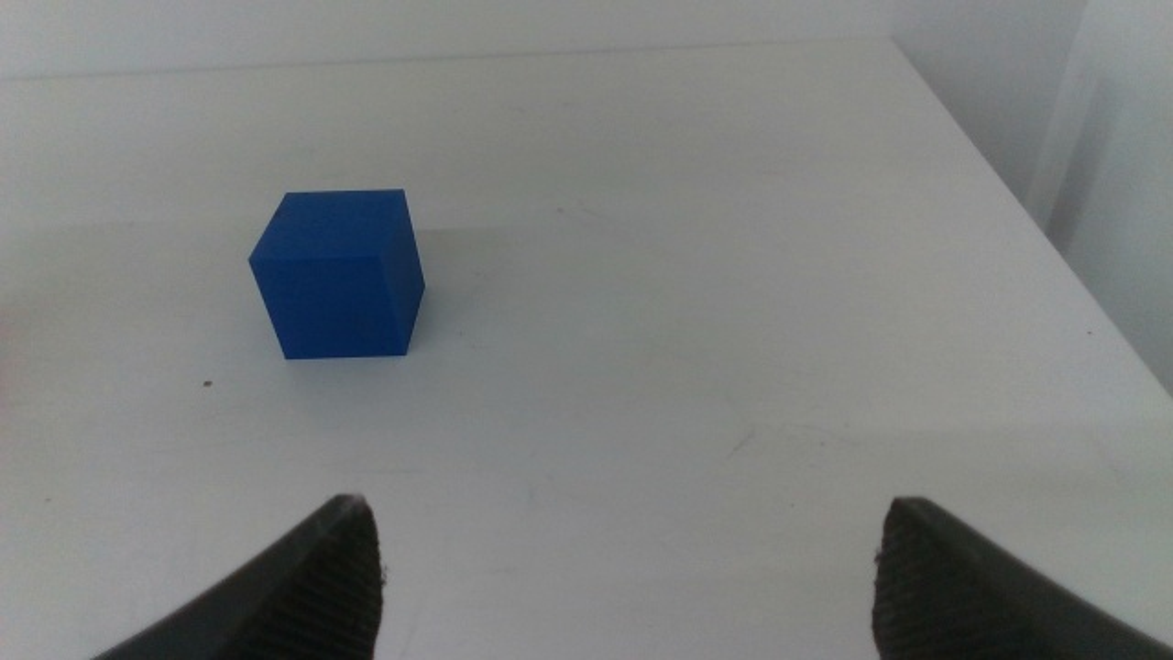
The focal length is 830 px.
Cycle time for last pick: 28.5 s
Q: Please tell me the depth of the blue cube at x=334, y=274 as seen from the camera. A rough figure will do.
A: about 321 millimeters
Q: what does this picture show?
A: A wrist-camera view of an open gripper over a white work surface with a single blue block on it.
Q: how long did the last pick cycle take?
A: 28.5 s
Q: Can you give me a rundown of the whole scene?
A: A solid blue cube sits on a white, lightly scuffed surface, left of centre. Two dark ridged gripper fingers poke in from the bottom corners, with nothing between them. Pale walls run along the back and right side.
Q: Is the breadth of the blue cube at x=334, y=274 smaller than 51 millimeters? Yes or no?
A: no
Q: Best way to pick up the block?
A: Grip it by two opposite side faces.
